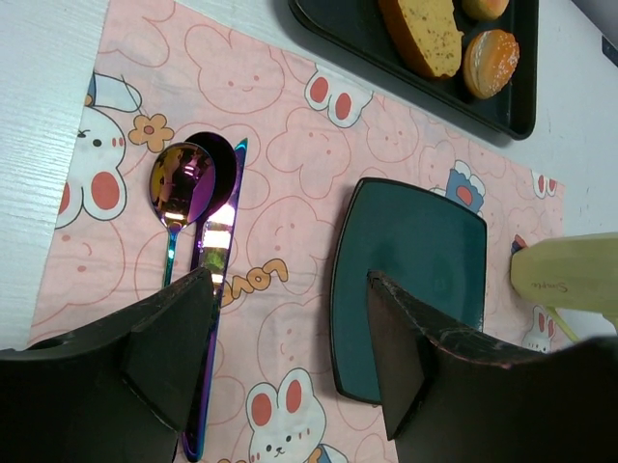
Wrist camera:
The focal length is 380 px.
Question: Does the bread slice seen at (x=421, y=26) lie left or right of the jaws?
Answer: Right.

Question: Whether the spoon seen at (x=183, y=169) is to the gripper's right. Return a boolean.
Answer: False

